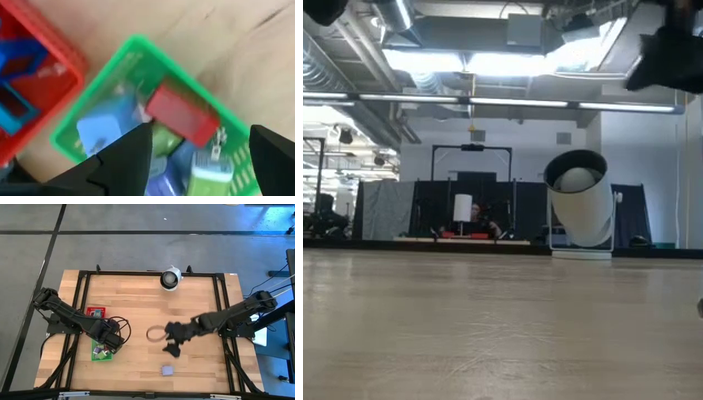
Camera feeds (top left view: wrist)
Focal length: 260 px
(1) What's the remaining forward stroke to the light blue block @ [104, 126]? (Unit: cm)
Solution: 5 centimeters
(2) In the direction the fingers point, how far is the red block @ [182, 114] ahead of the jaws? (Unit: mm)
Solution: 82 millimeters
